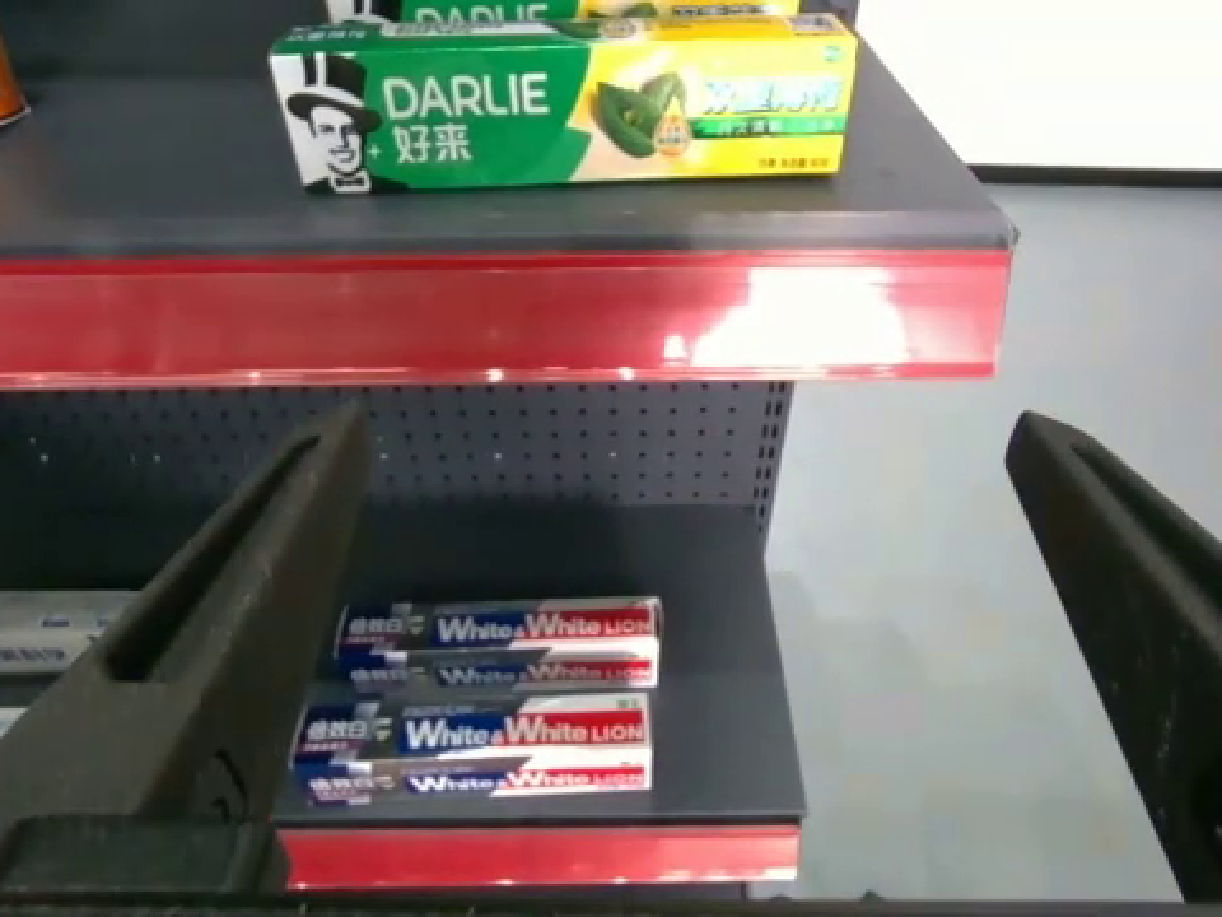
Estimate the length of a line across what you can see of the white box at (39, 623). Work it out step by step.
True size ≈ 6.2 cm
Edge pixels: (39, 592), (39, 673)
Apparent size = 673 - 592 = 81 px
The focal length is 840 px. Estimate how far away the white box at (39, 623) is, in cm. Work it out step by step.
Depth = focal length × true size / apparent size = 840 × 6.2 / 81 = 64.3 cm
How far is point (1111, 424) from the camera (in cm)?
146.1
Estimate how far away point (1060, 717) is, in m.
1.078
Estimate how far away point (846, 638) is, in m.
1.158
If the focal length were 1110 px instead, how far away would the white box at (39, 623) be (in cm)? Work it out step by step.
Depth = focal length × true size / apparent size = 1110 × 6.2 / 81 = 85.0 cm
